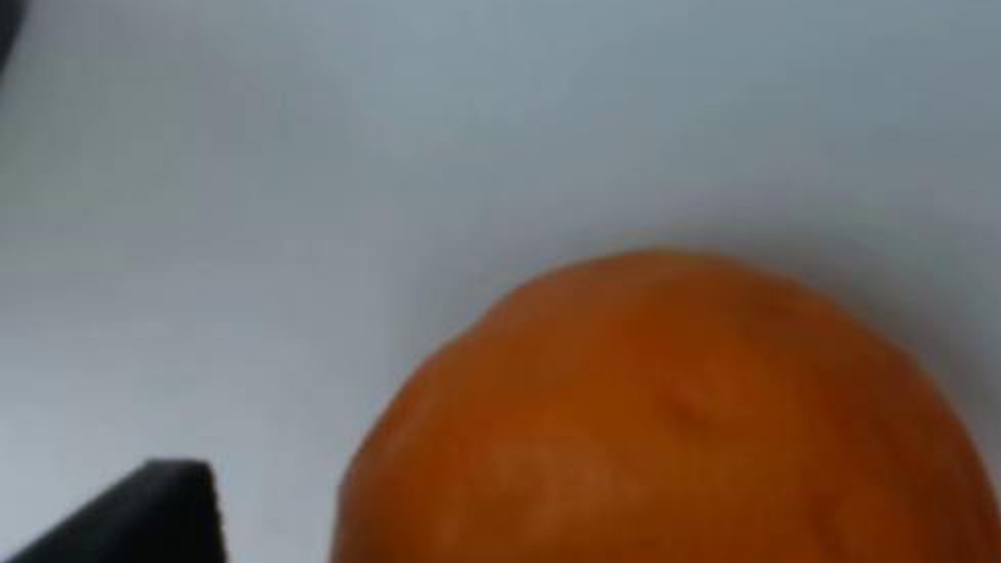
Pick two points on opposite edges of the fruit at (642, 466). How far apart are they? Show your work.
Physical size ≈ 6.6 cm
Edge pixels: (351, 466), (979, 466)
Apparent size = 979 - 351 = 628 px
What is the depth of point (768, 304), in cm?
13.0
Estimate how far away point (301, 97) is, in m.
0.163
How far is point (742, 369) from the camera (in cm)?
11.8
